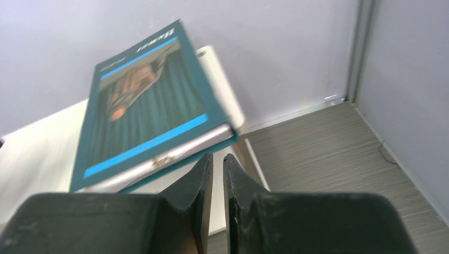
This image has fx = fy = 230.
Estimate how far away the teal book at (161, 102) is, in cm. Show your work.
Physical span ≈ 17.4 cm
Endpoints: (78, 144), (208, 80)
Span in the image = sqrt((208 - 78)^2 + (144 - 80)^2) = 145 px
Distance = focal length * physical span / span in the image = 230 * 17.4 / 145 = 27.6 cm
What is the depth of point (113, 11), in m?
0.419
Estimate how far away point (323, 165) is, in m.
0.561
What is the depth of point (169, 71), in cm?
30.4
